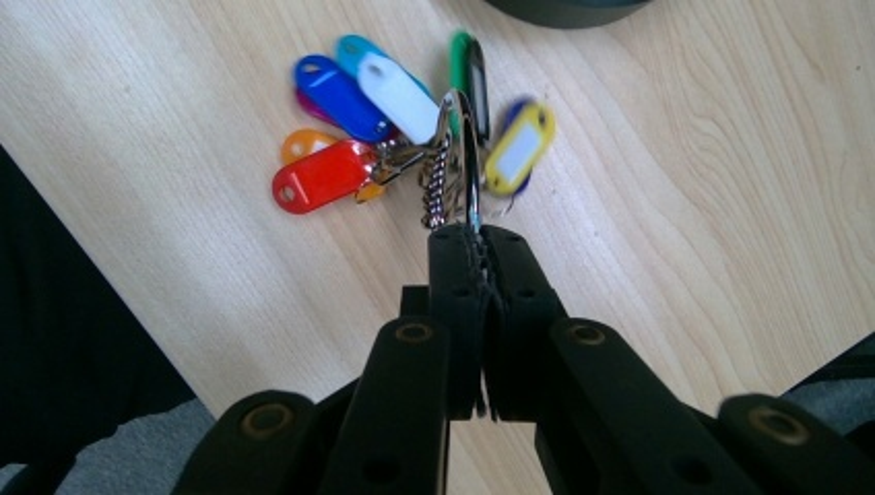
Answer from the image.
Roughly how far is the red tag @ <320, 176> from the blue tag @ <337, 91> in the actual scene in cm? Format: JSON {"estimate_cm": 3.6}
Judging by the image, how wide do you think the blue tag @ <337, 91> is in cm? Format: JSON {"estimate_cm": 1.7}
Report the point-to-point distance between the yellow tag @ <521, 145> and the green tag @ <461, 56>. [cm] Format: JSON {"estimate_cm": 4.9}
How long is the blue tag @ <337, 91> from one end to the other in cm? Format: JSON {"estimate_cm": 4.8}
